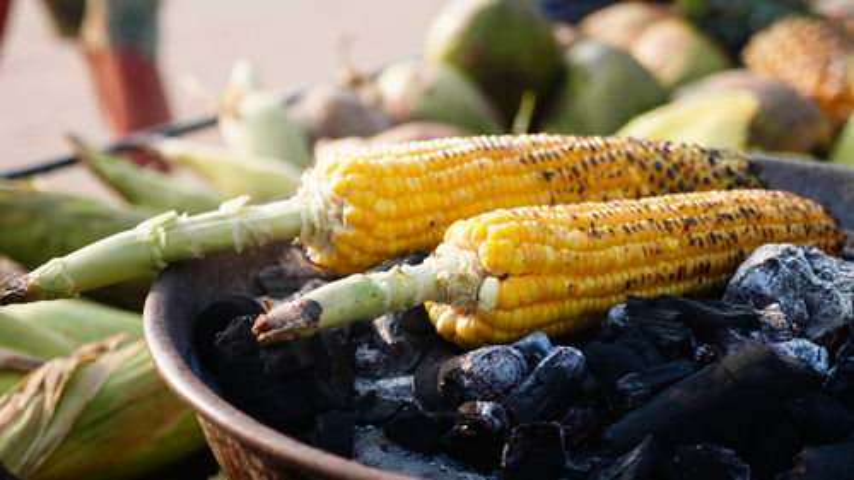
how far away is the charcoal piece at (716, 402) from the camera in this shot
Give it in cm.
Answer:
Roughly 49.0 cm.
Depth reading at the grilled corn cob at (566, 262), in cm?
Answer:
About 55.1 cm.
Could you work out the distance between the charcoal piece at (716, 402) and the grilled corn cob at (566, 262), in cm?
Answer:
Best guess: 9.3 cm.
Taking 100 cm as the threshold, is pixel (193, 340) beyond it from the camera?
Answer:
No.
